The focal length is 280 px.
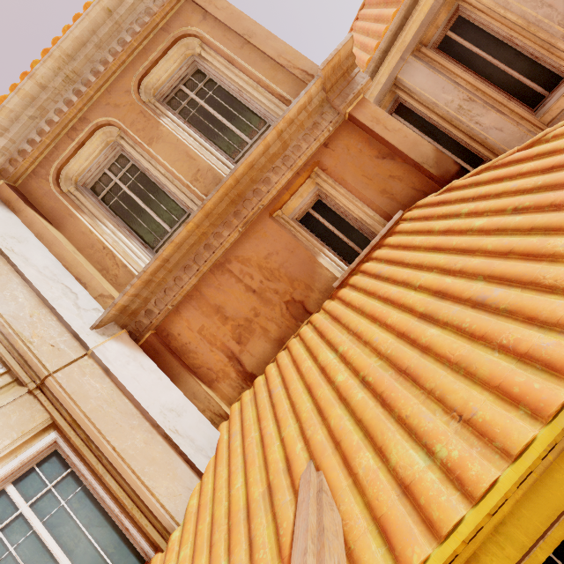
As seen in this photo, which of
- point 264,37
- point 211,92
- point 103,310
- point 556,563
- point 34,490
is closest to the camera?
point 556,563

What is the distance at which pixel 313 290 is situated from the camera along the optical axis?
4.50 metres

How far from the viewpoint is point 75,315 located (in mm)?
4258

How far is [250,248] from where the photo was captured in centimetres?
470

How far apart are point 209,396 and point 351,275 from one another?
2.90 metres

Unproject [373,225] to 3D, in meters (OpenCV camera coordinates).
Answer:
(1.51, -0.94, 4.66)

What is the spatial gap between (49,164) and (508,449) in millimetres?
7308

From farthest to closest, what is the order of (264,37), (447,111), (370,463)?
(447,111)
(264,37)
(370,463)

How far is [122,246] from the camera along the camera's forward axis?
196 inches

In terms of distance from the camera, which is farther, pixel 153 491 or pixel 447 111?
pixel 447 111

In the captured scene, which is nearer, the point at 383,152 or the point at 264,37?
the point at 383,152

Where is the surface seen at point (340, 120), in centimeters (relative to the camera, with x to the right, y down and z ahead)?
(97, -268, 467)

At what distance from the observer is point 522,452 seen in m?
1.45

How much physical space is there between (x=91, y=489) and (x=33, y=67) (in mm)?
6576

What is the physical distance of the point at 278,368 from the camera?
4129 millimetres

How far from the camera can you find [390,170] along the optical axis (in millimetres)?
4566

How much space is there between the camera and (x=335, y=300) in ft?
14.1

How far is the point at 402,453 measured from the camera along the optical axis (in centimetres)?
188

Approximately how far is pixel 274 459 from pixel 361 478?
3.68 feet

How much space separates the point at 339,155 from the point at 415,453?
4308 mm

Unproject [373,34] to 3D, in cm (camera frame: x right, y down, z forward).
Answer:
(202, -547, 624)

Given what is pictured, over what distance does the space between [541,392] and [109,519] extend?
15.0 feet

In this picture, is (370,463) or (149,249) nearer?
(370,463)
